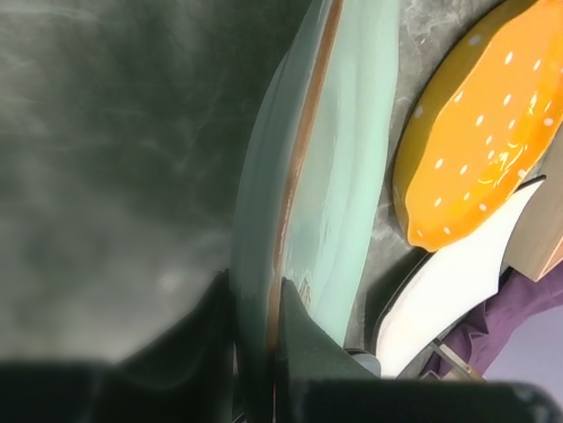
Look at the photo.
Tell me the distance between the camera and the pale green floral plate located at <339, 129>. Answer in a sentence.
Seen from the camera, the pale green floral plate located at <339, 129> lies at a depth of 19.4 centimeters.
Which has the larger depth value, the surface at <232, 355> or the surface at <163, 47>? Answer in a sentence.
Of the surface at <232, 355> and the surface at <163, 47>, the camera is farther from the surface at <163, 47>.
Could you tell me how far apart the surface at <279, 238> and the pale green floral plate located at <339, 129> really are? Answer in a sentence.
The distance from the surface at <279, 238> to the pale green floral plate located at <339, 129> is 9.7 centimeters.
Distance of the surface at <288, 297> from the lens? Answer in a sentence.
The estimated depth of the surface at <288, 297> from the camera is 12.0 centimeters.
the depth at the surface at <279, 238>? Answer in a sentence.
The camera sees the surface at <279, 238> at a depth of 11.0 centimeters.
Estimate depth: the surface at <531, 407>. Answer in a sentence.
From where the picture was taken, the surface at <531, 407> is about 3.1 centimeters away.
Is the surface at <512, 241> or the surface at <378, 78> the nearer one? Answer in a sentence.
Between the surface at <512, 241> and the surface at <378, 78>, the one closer to the camera is the surface at <378, 78>.
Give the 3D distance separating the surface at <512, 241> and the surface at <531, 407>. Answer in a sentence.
The real-world distance between the surface at <512, 241> and the surface at <531, 407> is approximately 58.2 centimeters.
